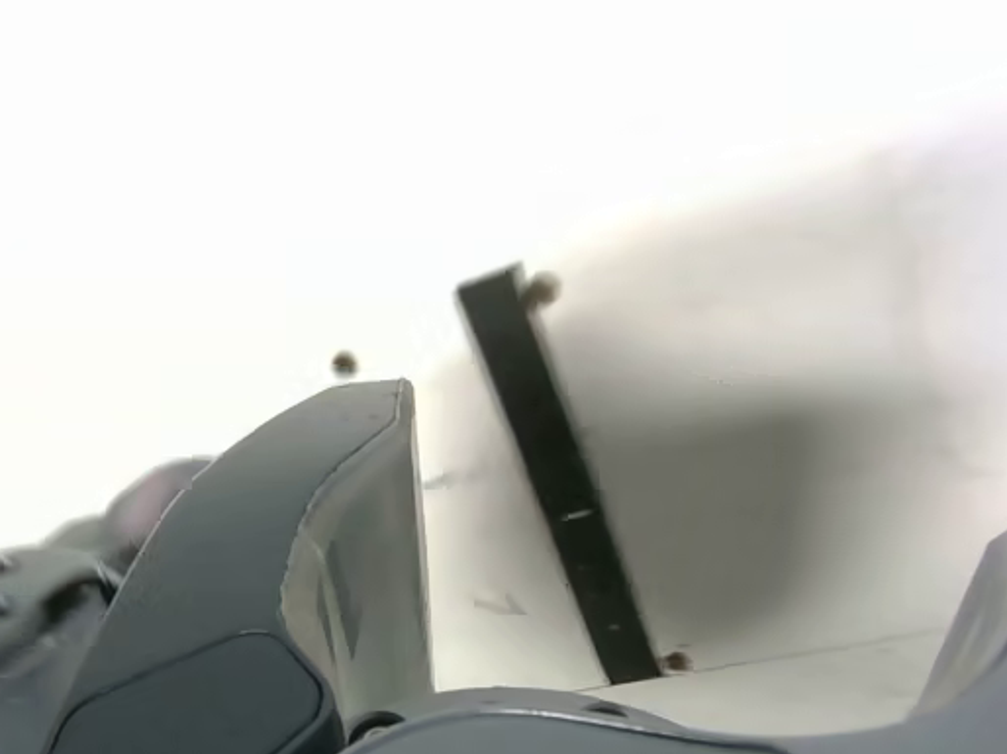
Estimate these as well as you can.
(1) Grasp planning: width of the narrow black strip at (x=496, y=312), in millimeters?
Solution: 18
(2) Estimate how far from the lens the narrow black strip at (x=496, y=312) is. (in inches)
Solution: 8.7
